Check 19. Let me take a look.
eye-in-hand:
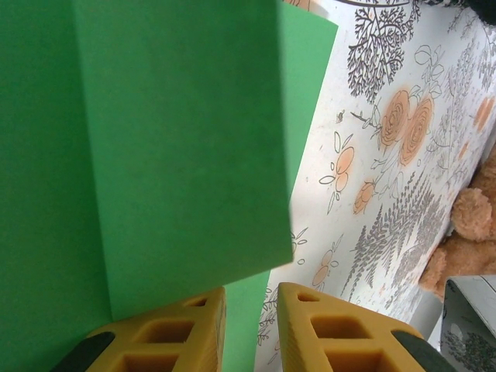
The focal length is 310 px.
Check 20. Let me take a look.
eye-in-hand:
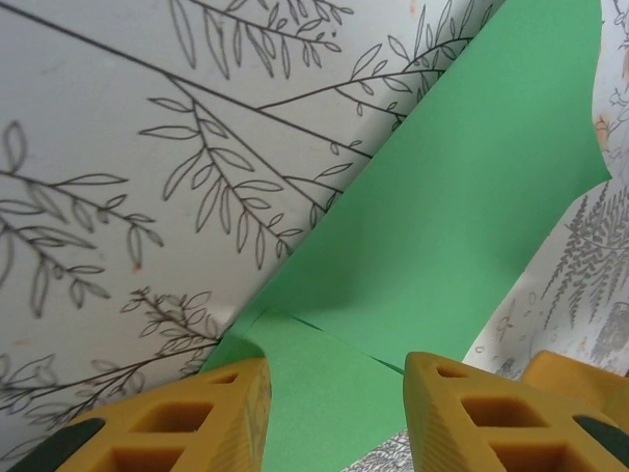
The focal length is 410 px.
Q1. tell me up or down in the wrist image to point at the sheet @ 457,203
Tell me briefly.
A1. To point right at the sheet @ 457,203, the image-frame shift for the gripper is up.

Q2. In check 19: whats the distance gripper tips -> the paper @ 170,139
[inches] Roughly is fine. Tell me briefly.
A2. The gap from the gripper tips to the paper @ 170,139 is around 2 in.

